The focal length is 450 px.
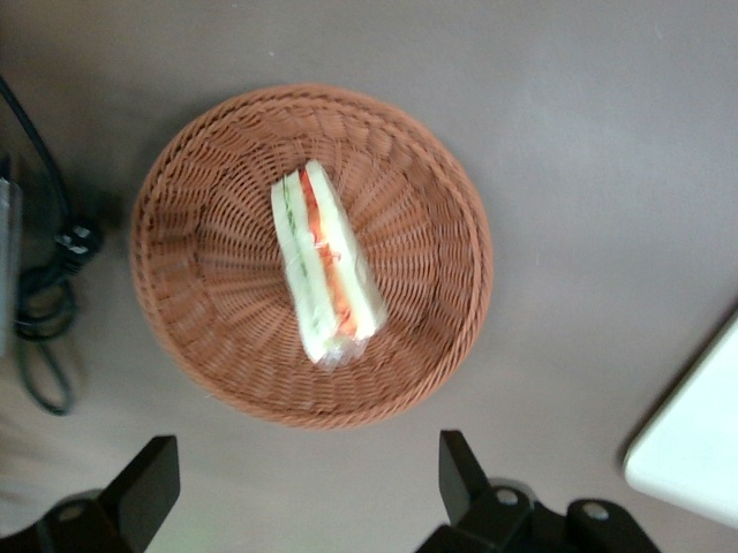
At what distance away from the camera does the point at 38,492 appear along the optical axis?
52.3cm

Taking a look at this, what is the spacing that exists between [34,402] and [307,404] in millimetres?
309

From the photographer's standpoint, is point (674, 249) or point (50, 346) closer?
point (674, 249)

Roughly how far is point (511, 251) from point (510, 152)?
0.087m

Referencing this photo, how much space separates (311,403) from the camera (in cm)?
41.9

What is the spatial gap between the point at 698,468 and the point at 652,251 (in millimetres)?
264

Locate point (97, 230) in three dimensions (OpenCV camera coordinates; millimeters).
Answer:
(-241, -45, 390)

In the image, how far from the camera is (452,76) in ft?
1.162

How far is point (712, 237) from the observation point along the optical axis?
39.6cm

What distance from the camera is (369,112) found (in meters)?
0.313

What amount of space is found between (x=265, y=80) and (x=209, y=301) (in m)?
0.199

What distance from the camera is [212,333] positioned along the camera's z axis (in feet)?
1.357

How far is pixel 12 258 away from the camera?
335 millimetres

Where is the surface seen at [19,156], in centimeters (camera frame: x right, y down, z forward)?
(-30.4, -10.9, 38.3)

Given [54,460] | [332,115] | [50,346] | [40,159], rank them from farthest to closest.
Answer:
[54,460] → [50,346] → [40,159] → [332,115]

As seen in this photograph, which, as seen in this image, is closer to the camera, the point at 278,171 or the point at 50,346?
the point at 278,171

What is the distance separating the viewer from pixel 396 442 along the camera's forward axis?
1.592 ft

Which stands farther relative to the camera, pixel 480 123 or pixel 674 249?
pixel 674 249

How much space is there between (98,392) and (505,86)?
495 mm

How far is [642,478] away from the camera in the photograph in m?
0.487

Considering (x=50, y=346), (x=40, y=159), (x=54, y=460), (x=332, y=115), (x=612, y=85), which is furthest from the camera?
(x=54, y=460)

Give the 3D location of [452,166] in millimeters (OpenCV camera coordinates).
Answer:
(58, -84, 323)

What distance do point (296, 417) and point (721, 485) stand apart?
0.471 m
